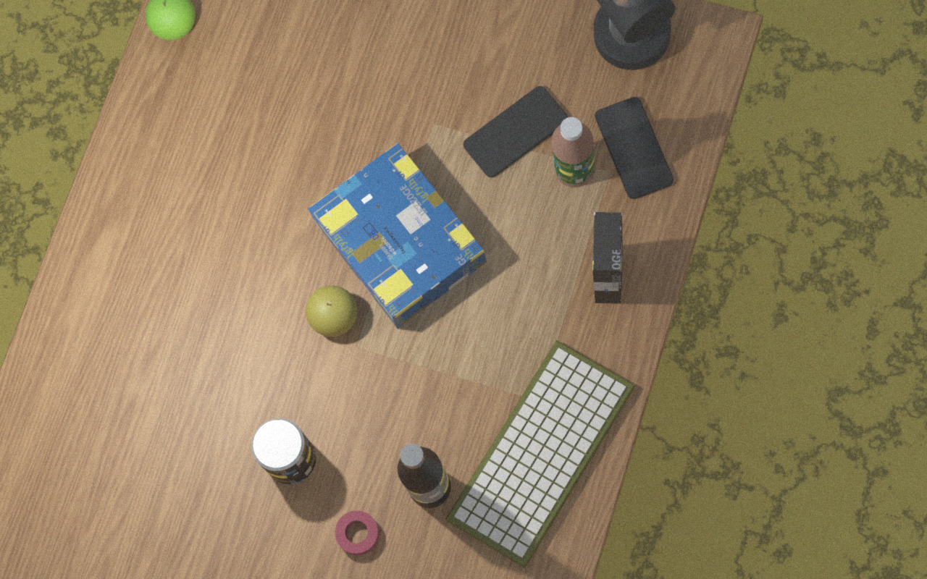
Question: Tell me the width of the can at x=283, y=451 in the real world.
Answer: 0.07 m

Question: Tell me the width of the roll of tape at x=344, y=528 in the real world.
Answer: 0.06 m

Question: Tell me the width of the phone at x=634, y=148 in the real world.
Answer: 0.07 m

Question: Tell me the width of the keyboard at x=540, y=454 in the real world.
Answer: 0.13 m

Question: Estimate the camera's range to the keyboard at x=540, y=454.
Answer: 2.71 m

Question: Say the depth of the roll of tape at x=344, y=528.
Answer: 2.70 m

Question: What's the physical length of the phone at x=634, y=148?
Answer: 0.15 m

